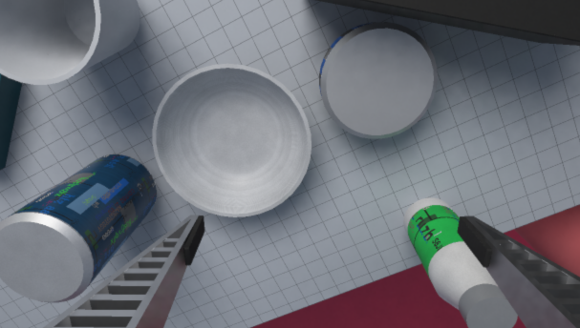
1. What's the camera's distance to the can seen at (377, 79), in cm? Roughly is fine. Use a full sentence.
The can seen at (377, 79) appears at a camera distance of 28 cm.
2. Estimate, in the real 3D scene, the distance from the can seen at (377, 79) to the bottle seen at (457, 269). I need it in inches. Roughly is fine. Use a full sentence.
In the real scene, the can seen at (377, 79) and the bottle seen at (457, 269) are separated by 6 in, point to point.
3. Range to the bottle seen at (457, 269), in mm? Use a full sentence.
The depth of the bottle seen at (457, 269) is 261 mm.
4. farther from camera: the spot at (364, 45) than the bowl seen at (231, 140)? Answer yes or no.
no
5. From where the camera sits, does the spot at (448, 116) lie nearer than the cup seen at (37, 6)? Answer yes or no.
no
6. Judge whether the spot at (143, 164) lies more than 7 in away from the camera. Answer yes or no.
yes
